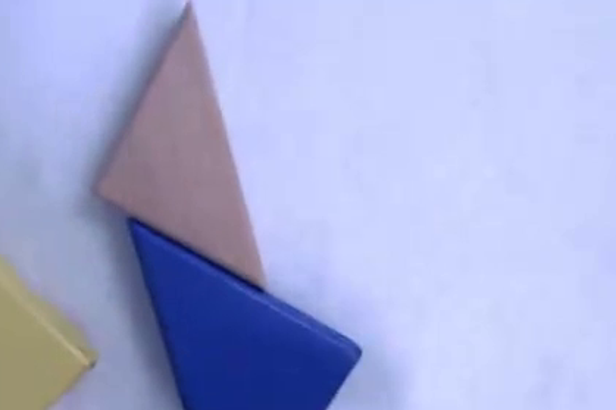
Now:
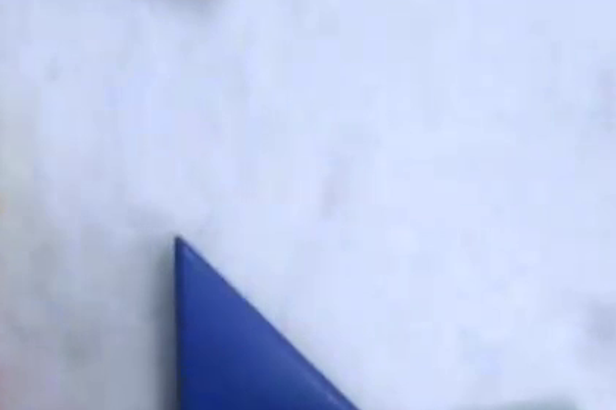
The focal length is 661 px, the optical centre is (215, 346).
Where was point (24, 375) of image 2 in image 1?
out of view
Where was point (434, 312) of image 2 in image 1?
out of view
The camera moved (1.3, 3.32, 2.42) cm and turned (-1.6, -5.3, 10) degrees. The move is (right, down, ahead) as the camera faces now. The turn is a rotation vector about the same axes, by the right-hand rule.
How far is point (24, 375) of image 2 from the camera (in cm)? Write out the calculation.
Match in image 1: out of view, so can't triangulate
Estimated depth ≈ 10.6 cm
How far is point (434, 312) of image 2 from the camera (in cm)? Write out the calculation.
Match in image 1: out of view, so can't triangulate
Estimated depth ≈ 10.3 cm
